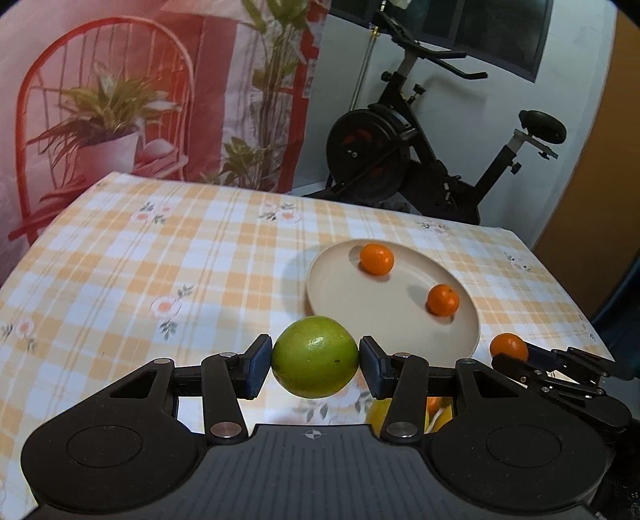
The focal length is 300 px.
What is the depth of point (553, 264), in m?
0.694
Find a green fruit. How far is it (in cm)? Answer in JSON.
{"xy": [315, 357], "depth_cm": 13.6}
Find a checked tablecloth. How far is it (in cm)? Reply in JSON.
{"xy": [160, 256], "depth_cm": 31.4}
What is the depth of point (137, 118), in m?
0.469
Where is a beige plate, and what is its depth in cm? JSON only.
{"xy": [360, 304], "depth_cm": 31.2}
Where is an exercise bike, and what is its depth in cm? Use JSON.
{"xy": [420, 160], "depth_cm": 118.6}
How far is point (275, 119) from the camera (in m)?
0.843
